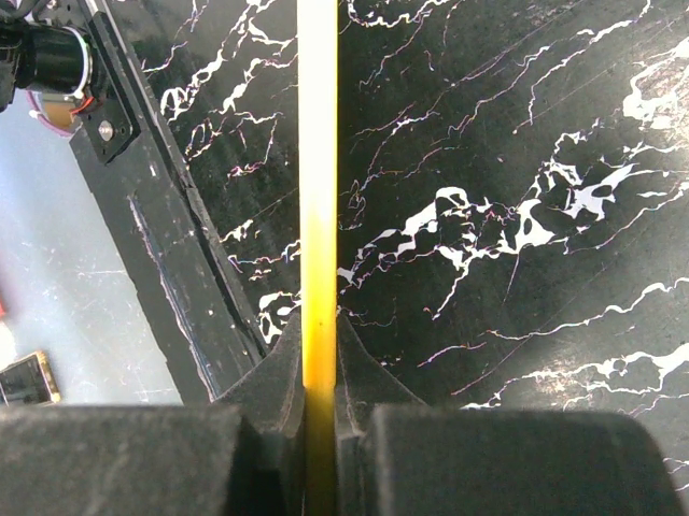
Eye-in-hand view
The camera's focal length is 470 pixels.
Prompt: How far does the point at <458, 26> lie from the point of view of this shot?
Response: 28.0 cm.

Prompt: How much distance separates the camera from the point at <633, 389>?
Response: 26.9 cm.

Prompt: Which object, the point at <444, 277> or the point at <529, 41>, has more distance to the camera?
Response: The point at <444, 277>.

